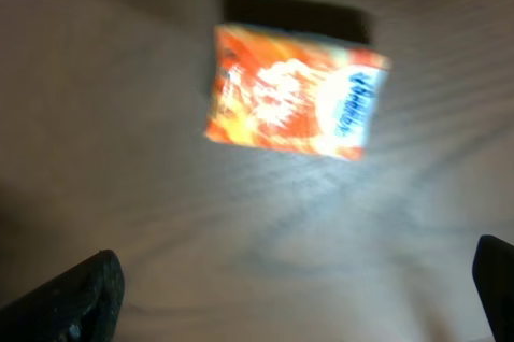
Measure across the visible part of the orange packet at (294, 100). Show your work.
True size ~ 5.1 cm
Edge pixels: (288, 150), (303, 38)
Size in the image = sqrt((303 - 288)**2 + (150 - 38)**2) = 113 px
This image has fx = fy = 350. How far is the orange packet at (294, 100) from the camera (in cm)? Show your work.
Depth = focal length * true size / size in the image = 350 * 5.1 / 113 = 15.8 cm
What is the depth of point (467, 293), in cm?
24.3
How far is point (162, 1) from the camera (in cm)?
16.5
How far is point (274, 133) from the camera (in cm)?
16.2
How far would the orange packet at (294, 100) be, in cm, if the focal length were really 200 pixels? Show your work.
Depth = focal length * true size / size in the image = 200 * 5.1 / 113 = 9.0 cm
